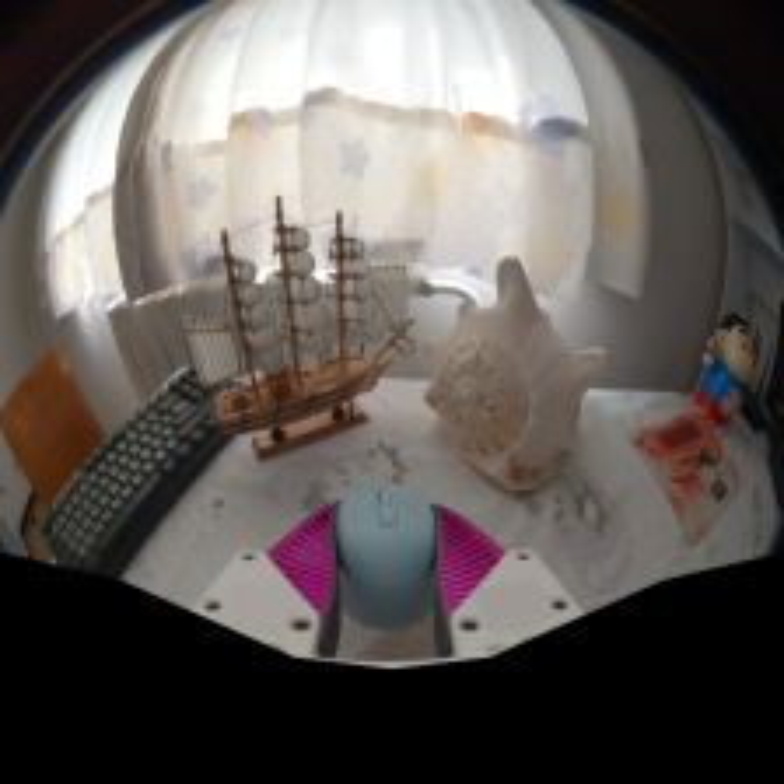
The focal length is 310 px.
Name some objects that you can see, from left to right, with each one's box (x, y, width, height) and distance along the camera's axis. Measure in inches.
1. white radiator: [108, 262, 358, 140], 22.3 in
2. wooden model sailing ship: [217, 196, 196, 248], 9.9 in
3. white conch seashell: [420, 259, 186, 231], 10.0 in

